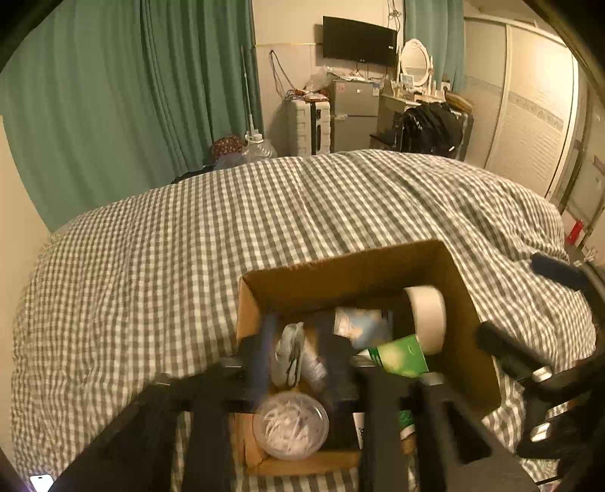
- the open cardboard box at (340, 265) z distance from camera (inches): 9.0
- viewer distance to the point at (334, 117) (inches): 62.3
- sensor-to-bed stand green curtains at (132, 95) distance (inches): 41.7
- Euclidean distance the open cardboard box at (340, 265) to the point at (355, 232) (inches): 6.5
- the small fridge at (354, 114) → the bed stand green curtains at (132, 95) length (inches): 68.2
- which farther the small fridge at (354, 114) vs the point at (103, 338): small fridge at (354, 114)
